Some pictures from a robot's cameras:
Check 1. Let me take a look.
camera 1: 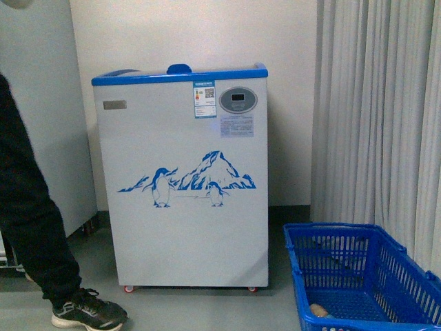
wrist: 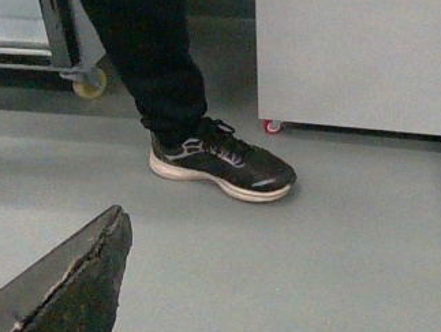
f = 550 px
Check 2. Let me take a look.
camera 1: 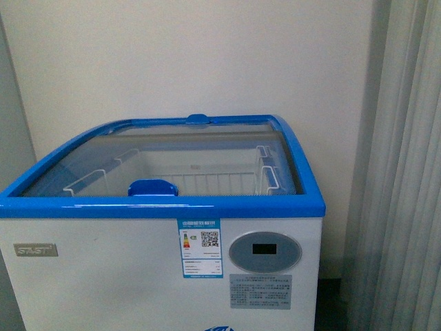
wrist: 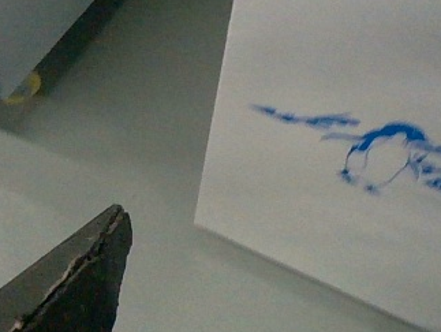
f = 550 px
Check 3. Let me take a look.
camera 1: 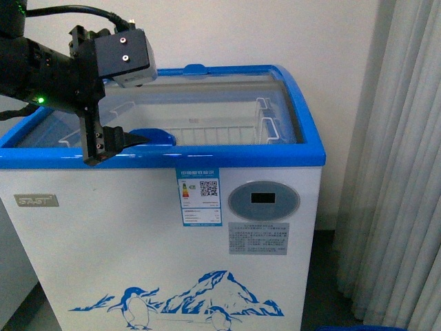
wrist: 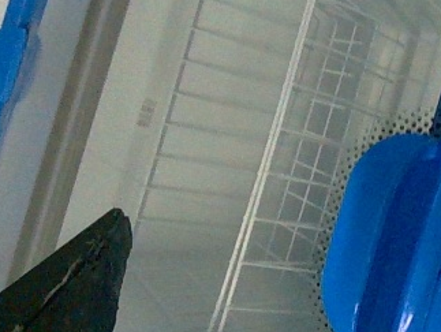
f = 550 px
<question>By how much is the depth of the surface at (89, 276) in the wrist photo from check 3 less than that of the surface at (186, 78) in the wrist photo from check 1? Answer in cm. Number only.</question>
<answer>80.3</answer>
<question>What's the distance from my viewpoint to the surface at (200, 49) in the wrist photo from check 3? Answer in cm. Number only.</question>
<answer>66.2</answer>
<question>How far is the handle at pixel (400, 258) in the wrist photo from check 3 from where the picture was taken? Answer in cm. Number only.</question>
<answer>17.0</answer>
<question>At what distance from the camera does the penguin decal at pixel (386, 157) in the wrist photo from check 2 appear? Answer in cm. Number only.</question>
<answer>53.0</answer>
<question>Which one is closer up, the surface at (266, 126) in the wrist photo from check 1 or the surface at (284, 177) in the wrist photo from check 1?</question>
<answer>surface at (284, 177) in the wrist photo from check 1</answer>
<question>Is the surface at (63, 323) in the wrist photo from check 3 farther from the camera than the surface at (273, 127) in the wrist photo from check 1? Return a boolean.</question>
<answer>False</answer>
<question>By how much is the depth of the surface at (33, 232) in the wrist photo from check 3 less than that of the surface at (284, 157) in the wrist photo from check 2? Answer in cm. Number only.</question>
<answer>23.0</answer>
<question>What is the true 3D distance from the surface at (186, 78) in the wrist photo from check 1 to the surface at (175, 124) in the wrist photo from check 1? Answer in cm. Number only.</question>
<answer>8.4</answer>
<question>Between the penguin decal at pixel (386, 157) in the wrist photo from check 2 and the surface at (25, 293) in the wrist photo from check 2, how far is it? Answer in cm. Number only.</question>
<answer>49.0</answer>
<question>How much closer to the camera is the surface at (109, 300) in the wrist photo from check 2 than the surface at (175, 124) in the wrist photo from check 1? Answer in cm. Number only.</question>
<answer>83.1</answer>
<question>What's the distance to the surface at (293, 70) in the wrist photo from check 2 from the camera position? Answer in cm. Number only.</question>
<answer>49.4</answer>
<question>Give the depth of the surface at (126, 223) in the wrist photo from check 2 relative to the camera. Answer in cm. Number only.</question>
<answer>10.4</answer>
